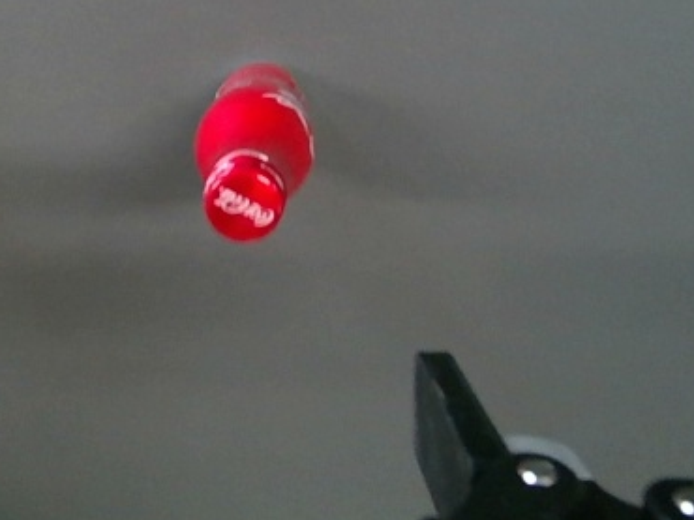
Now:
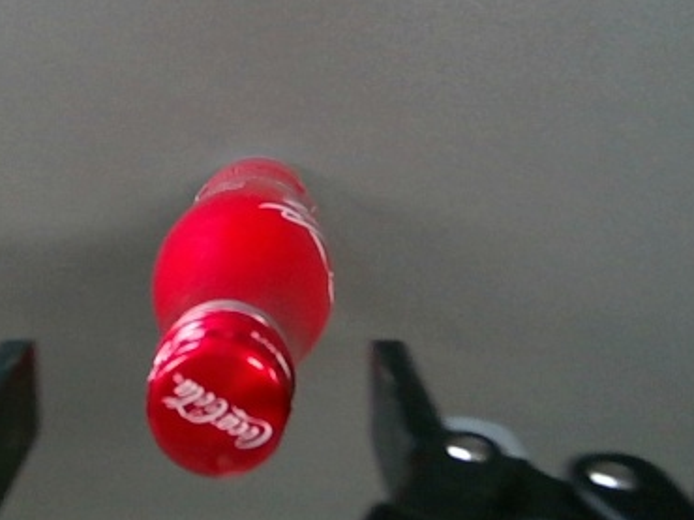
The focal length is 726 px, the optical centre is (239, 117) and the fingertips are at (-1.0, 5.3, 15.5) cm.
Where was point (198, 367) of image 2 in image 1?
[231, 182]
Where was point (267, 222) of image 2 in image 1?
[267, 106]
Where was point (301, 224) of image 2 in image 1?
[290, 107]
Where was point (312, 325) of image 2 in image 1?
[299, 171]
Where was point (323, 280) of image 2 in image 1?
[306, 143]
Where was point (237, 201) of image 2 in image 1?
[246, 94]
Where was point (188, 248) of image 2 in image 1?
[217, 125]
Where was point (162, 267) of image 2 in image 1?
[199, 140]
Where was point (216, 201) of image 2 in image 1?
[231, 95]
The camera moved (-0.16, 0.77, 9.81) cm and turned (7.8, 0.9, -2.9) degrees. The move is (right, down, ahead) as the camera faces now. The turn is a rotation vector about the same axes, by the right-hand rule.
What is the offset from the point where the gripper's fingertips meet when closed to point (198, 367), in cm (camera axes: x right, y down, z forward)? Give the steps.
In image 1: (231, 182)
Lens distortion: small
Corrected for the turn = (231, 182) rotated by (-7.8, -0.9, 2.9) degrees = (213, 283)
Shift in y = 283 - 367 = -84 px
Pixels from centre = 283 - 117 = 166 px
Depth = (focal length * move down - pixels from centre * move ahead) / shift = (726 * 0.77 - 166 * 9.81) / (-84) = (559.02 - 1628.46) / (-84) = -1069.44 / (-84) = 12.7 cm
Right of the camera = (x - centre x) * depth / focal length = (198 - 239) * 12.7 / 726 = -0.7 cm
Down from the camera = (y - centre y) * depth / focal length = (367 - 117) * 12.7 / 726 = 4.4 cm
From the fingertips = (right, down, depth) - fingertips = (-0.7, 4.4, 12.7) - (-1.0, 5.3, 15.5) = (0.3, -0.9, -2.8) cm
Between the fingers? maybe
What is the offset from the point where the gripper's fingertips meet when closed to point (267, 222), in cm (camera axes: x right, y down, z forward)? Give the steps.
In image 1: (267, 106)
Lens distortion: small
Corrected for the turn = (267, 106) rotated by (-7.8, -0.9, 2.9) degrees = (254, 206)
Shift in y = 206 - 222 = -16 px
Pixels from centre = 206 - 117 = 89 px
Depth = (focal length * move down - pixels from centre * move ahead) / shift = (726 * 0.77 - 89 * 9.81) / (-16) = (559.02 - 873.09) / (-16) = -314.07 / (-16) = 19.6 cm
Right of the camera = (x - centre x) * depth / focal length = (267 - 239) * 19.6 / 726 = 0.8 cm
Down from the camera = (y - centre y) * depth / focal length = (222 - 117) * 19.6 / 726 = 2.8 cm
From the fingertips = (right, down, depth) - fingertips = (0.8, 2.8, 19.6) - (-1.0, 5.3, 15.5) = (1.8, -2.5, 4.1) cm
Between the fingers? no
